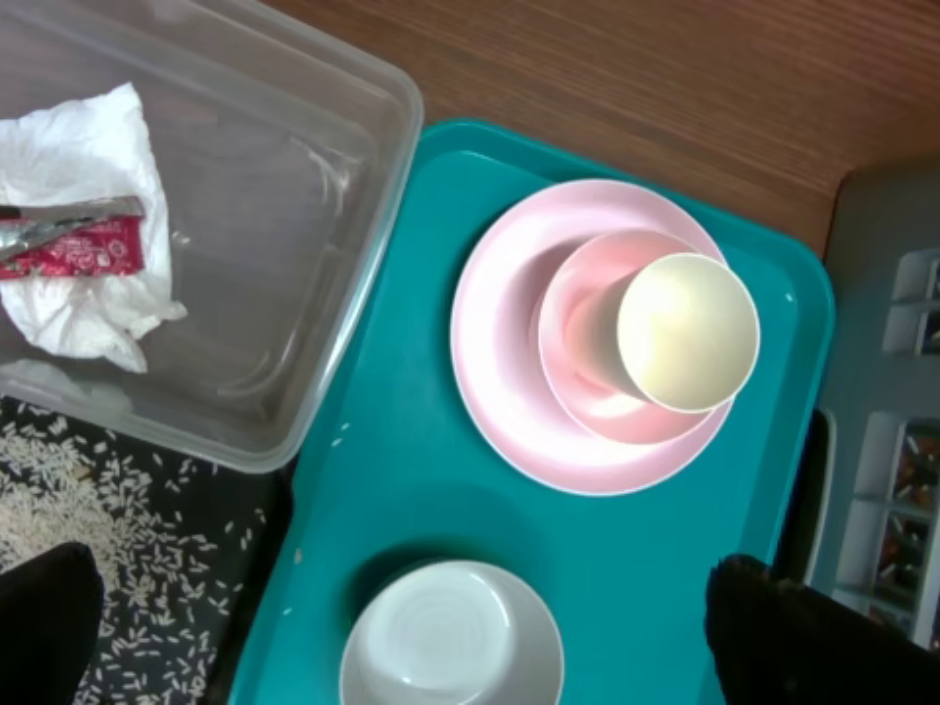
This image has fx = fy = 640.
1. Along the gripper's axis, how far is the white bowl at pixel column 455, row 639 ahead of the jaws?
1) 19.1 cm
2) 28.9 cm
1) 19.1 cm
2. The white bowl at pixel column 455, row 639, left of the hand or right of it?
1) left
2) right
2) right
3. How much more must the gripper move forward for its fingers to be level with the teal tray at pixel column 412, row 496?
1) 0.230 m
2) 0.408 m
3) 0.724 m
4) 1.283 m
1) 0.230 m
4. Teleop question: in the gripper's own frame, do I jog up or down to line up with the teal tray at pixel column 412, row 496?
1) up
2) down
2) down
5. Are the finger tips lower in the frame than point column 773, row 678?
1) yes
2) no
2) no
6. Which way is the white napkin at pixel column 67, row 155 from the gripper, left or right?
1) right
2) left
2) left
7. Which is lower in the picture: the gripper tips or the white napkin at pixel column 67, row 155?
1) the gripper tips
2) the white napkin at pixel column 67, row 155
1) the gripper tips
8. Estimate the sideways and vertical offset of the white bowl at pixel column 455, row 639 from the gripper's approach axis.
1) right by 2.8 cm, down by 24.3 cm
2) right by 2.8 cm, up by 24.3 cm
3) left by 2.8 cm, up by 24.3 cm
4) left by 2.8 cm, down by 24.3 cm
1) right by 2.8 cm, down by 24.3 cm
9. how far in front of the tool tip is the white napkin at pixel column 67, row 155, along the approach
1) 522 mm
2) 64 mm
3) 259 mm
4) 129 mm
3) 259 mm
